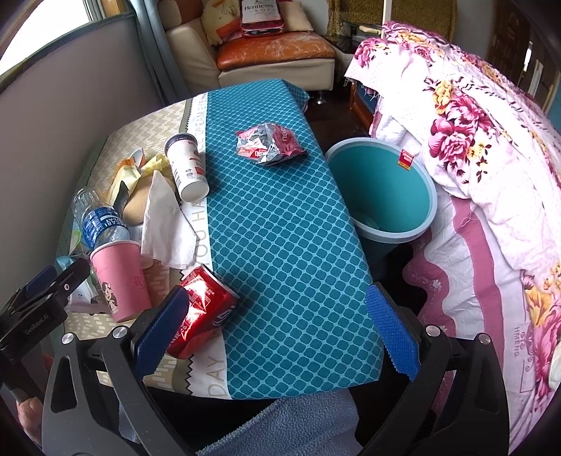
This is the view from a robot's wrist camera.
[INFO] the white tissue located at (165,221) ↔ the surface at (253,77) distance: 104 centimetres
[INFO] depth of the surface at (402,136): 48 centimetres
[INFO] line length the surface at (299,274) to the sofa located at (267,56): 111 centimetres
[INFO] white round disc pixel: not visible
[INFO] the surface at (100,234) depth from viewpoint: 20 centimetres
